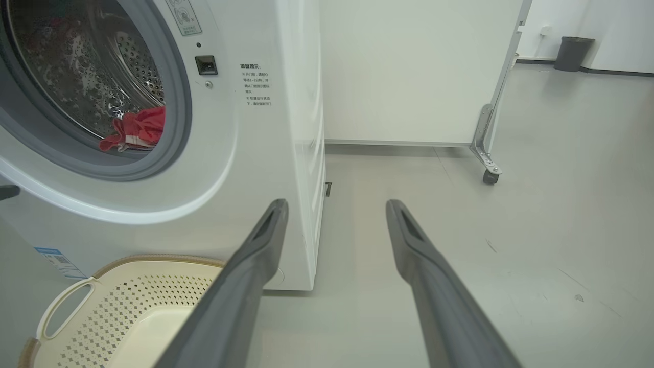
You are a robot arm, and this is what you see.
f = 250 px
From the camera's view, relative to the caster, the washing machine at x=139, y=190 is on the left.
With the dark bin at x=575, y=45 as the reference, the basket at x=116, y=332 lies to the left in the picture.
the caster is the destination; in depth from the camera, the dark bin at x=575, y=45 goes closer
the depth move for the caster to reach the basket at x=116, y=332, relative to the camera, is closer
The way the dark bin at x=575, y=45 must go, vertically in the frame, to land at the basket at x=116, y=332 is down.
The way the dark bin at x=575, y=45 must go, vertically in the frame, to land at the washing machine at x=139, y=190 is down.
